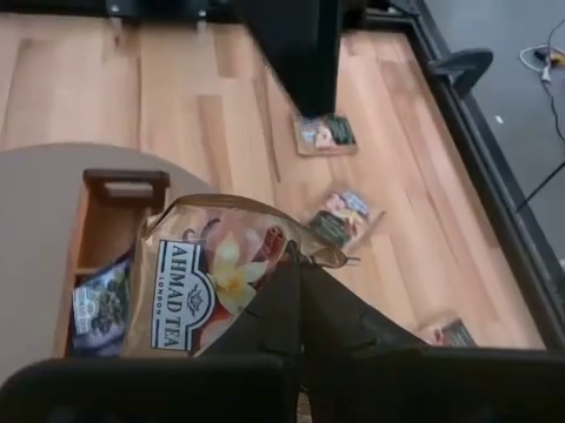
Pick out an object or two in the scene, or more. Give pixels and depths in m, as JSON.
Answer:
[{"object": "white-and-brown square tea packet", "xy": [210, 279], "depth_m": 0.108}]

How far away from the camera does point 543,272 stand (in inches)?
16.31

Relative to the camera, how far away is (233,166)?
41.4cm

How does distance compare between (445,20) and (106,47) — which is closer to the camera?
(106,47)

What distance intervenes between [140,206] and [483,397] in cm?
34.0

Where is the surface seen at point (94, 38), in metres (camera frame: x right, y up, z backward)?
(-0.232, 0.214, -0.457)

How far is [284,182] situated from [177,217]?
1.018ft

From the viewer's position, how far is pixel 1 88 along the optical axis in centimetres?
39.5

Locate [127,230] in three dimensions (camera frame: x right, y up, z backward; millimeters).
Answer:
(-142, -18, -341)

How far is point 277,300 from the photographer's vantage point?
7.9 centimetres

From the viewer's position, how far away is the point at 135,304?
10.7 centimetres

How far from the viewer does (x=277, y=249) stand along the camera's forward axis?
108 mm

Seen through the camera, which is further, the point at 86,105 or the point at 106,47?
the point at 106,47

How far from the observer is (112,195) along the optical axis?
32.7cm

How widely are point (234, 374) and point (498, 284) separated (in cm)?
45.3

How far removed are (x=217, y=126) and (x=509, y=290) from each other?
0.36 meters

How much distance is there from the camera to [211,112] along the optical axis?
442 mm

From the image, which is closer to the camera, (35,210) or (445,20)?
(35,210)
